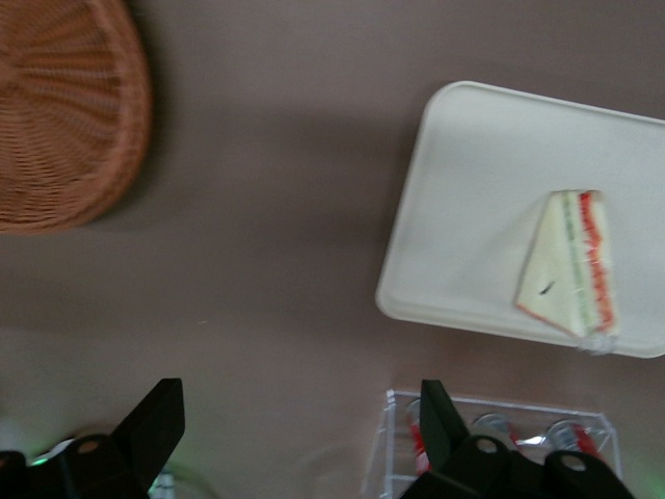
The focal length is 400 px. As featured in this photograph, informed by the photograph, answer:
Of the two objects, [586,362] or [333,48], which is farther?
[586,362]

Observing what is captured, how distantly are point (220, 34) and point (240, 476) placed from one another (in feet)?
2.093

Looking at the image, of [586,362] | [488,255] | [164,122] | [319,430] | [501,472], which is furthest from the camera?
[319,430]

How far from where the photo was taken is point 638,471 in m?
0.616

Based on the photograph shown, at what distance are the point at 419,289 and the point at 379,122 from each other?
0.196 m

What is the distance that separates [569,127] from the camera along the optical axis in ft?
1.241

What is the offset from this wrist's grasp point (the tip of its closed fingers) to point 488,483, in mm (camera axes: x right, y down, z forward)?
(46, -1, -74)

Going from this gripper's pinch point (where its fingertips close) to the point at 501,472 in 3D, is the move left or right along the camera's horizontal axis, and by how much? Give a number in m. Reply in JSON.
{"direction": "right", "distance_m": 0.051}

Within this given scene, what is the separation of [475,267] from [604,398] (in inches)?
11.61

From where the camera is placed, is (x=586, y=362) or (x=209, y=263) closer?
(x=209, y=263)

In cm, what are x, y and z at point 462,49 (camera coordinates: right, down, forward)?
(11.2, -18.1, 35.3)

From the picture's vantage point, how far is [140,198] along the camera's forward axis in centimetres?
42.8

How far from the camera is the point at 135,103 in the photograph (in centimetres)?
33.3

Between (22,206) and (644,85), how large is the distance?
0.601 metres

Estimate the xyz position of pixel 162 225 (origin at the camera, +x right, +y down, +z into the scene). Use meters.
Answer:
(-0.191, -0.033, 0.444)

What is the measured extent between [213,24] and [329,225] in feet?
0.707

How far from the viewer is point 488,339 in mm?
507

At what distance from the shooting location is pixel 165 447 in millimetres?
134

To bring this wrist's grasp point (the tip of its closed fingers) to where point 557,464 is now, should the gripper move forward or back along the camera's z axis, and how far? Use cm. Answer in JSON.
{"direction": "back", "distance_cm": 6.8}

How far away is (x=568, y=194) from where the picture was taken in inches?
15.89

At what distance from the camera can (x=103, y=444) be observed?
106 mm

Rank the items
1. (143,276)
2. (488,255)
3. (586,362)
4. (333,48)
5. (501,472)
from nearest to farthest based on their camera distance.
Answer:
(501,472), (333,48), (488,255), (143,276), (586,362)

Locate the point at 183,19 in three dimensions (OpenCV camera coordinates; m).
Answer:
(-0.132, -0.204, 0.347)

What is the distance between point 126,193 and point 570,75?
1.475ft

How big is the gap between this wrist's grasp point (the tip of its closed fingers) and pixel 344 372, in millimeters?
393

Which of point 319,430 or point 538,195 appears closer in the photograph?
point 538,195

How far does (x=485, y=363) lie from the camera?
52.6 centimetres
